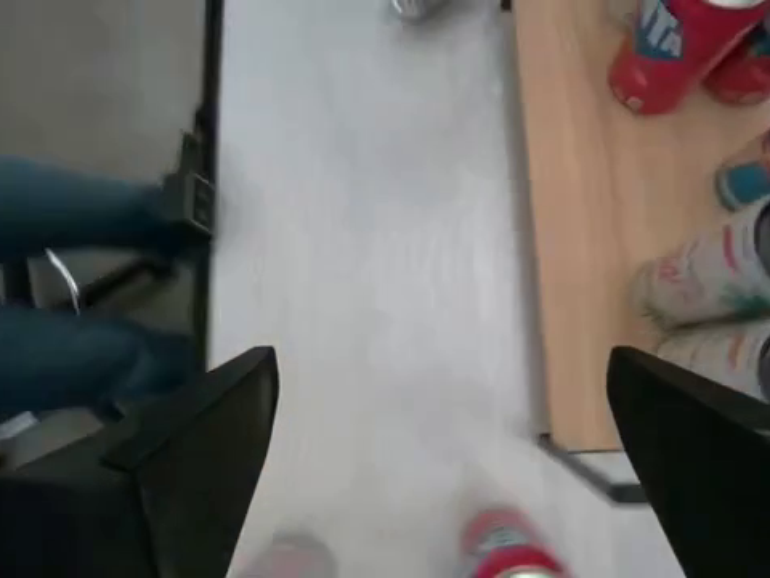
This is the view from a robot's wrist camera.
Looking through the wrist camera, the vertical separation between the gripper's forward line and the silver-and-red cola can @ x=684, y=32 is 94mm up.
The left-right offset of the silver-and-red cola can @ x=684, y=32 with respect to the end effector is 169mm right.
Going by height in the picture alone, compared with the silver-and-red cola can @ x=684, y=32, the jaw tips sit lower.
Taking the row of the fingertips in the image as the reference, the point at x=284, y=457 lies below it.
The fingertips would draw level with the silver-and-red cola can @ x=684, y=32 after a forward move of 263mm.
